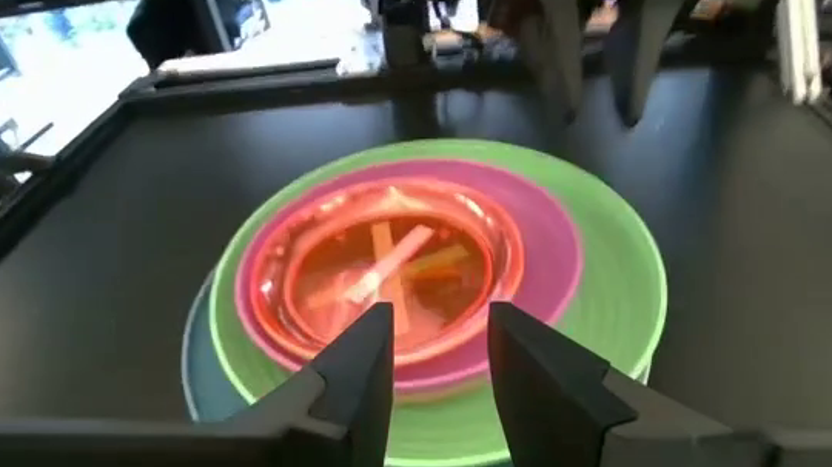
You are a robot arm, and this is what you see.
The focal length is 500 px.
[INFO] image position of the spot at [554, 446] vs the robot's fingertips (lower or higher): lower
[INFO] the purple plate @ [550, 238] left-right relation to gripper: right
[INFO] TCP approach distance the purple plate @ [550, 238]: 16 cm
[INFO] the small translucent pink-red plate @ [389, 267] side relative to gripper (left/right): left
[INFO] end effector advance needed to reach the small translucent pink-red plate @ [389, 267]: 19 cm
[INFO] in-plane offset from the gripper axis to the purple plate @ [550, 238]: right: 8 cm, then down: 4 cm
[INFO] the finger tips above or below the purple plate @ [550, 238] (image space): below
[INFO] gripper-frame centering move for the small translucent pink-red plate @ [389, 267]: left: 1 cm, then down: 7 cm
